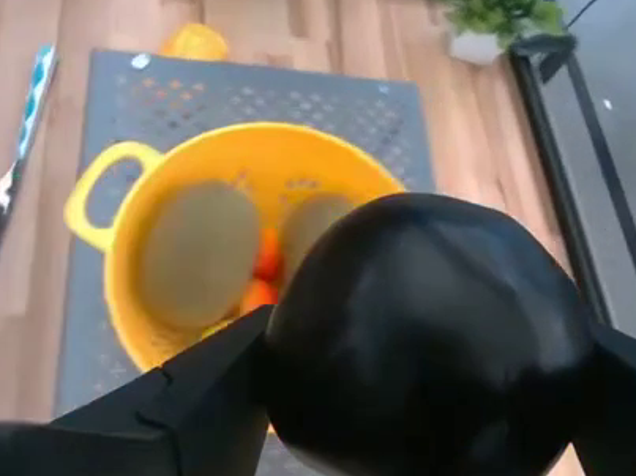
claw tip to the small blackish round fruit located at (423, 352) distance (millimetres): 34
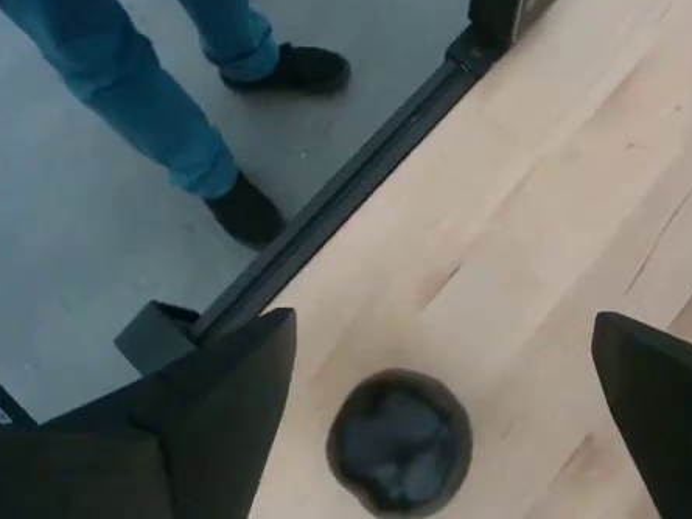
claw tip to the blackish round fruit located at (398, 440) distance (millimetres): 91
